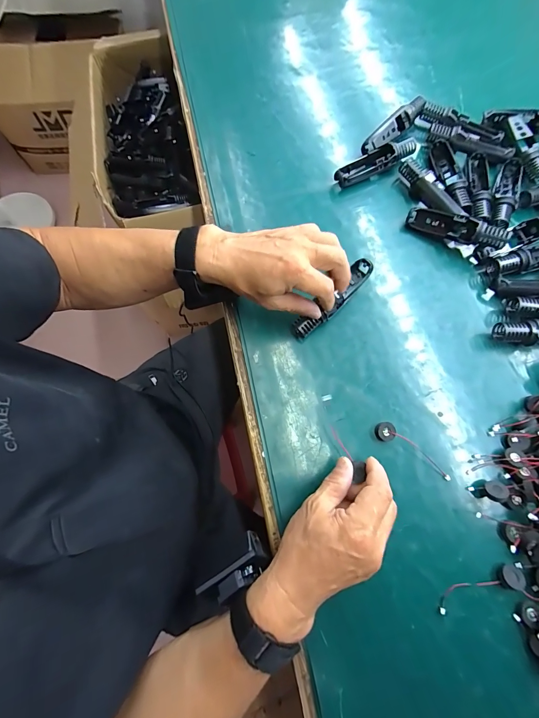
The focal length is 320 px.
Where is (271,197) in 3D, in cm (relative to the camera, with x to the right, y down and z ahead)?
(0.3, -23.3, 46.1)

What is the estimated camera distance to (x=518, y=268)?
40.4 centimetres

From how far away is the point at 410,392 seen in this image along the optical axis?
0.378 meters

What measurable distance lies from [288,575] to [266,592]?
24mm

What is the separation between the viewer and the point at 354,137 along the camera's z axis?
0.480 metres

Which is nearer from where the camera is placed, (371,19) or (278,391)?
(278,391)

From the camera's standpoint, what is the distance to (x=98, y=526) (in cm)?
25.0

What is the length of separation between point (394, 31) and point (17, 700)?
920mm

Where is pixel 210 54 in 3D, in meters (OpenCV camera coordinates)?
(-0.105, -0.540, 0.566)

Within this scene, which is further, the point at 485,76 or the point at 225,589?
the point at 485,76

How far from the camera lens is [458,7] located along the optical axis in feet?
1.939

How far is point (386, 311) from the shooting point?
410 mm

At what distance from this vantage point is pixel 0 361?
0.235 m

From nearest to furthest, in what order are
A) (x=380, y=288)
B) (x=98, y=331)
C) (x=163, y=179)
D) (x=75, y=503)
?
(x=75, y=503)
(x=380, y=288)
(x=163, y=179)
(x=98, y=331)

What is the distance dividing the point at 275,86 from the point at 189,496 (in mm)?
647

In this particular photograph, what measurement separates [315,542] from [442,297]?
0.334m

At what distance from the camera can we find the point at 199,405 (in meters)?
0.592

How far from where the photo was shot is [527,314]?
0.384 metres

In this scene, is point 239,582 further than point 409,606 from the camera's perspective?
No

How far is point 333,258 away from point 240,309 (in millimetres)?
139

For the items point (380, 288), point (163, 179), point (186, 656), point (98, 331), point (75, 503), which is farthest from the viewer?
point (98, 331)

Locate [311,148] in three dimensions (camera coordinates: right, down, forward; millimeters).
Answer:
(64, -319, 483)

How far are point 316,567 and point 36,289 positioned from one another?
350 millimetres
